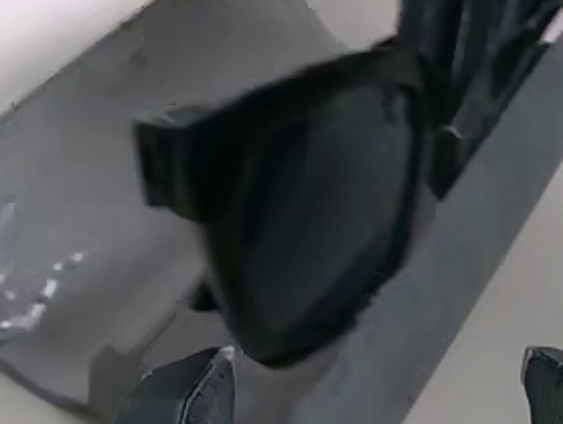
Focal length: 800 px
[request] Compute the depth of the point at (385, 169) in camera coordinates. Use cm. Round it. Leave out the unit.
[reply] 15
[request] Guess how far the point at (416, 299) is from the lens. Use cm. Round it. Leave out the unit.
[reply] 16
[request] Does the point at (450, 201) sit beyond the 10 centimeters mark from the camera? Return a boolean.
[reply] true
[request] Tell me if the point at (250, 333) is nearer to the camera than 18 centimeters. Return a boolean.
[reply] true
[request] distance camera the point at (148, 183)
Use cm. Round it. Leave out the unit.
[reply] 12
